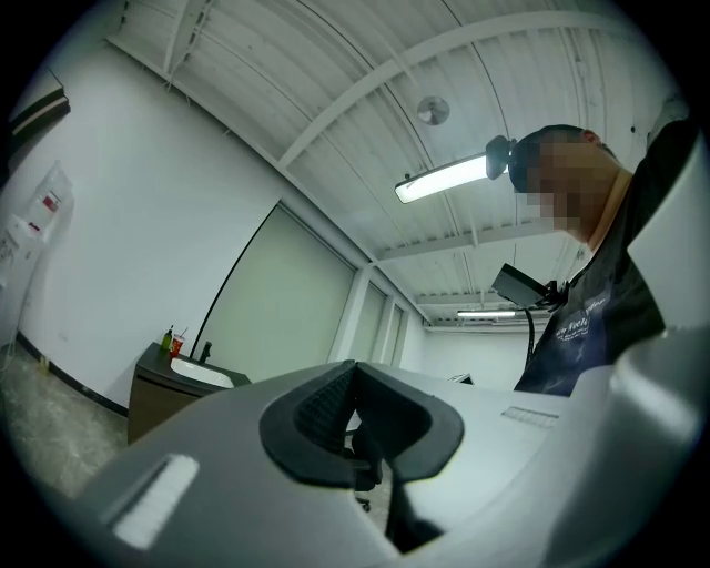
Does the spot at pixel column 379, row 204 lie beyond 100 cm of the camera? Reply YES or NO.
YES.

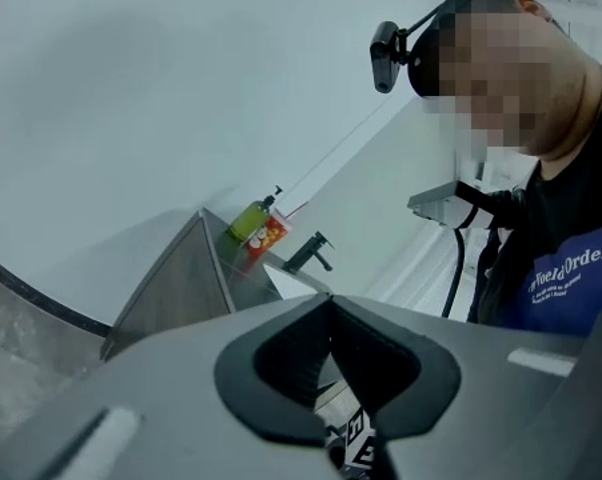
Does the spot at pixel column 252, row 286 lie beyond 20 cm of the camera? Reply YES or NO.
YES.

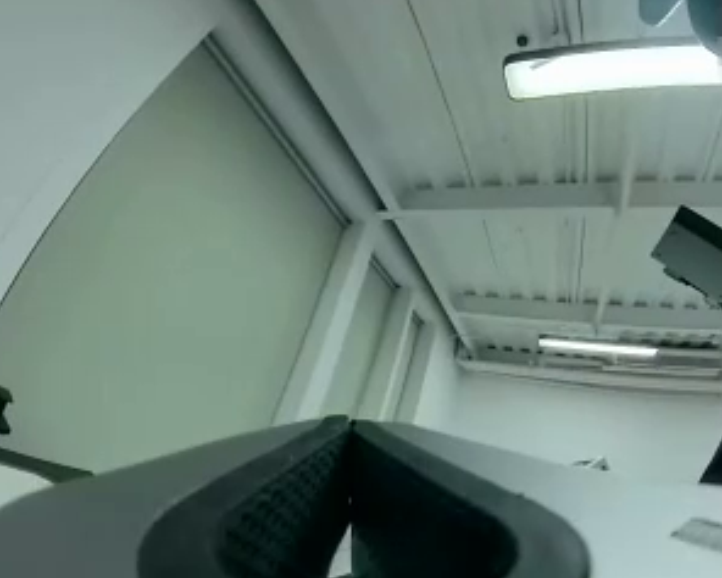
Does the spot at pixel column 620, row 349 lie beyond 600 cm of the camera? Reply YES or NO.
NO.

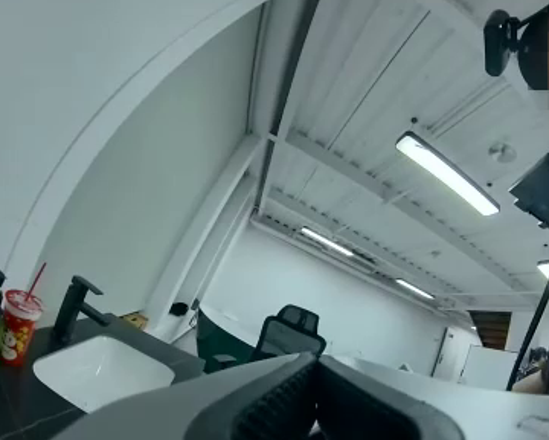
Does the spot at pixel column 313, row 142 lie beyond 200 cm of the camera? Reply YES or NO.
YES.

